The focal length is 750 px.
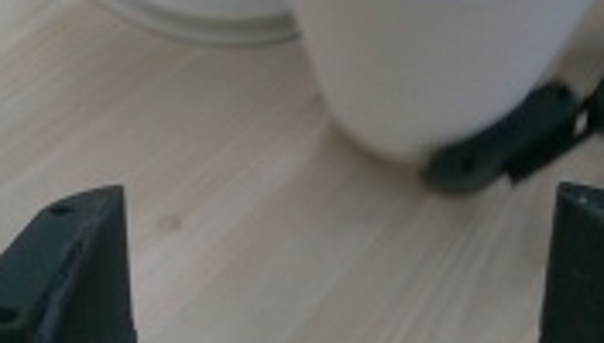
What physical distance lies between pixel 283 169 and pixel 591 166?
101mm

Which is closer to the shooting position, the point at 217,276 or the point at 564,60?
the point at 217,276

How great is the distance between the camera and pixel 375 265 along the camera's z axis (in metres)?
0.200

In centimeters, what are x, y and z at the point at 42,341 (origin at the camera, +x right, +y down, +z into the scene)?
(-2.4, 1.6, 6.8)

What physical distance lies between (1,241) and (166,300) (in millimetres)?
43

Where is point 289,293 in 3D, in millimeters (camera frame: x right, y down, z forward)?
(-3, 31, 189)

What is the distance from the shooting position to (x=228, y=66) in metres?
0.231

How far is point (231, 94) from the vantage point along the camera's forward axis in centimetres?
22.5

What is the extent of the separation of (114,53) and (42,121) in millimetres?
34

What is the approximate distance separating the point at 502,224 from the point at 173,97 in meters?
0.103

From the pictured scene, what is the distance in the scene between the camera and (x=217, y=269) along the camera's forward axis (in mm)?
188

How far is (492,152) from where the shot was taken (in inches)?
7.56

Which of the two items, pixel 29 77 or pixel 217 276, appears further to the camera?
pixel 29 77

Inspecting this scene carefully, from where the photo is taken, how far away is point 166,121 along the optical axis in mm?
213

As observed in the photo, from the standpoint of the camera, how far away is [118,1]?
233mm

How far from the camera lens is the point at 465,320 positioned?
7.68 inches

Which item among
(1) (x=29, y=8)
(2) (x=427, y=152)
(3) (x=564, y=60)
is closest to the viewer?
(2) (x=427, y=152)

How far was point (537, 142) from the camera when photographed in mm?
191

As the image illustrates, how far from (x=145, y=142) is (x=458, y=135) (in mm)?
85

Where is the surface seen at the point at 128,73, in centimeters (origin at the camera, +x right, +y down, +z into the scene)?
(-5.2, -2.9, 22.0)

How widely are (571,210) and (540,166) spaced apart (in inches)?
4.08

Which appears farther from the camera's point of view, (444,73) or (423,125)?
(423,125)

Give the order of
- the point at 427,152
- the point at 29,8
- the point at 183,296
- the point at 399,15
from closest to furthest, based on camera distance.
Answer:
the point at 399,15 < the point at 183,296 < the point at 427,152 < the point at 29,8
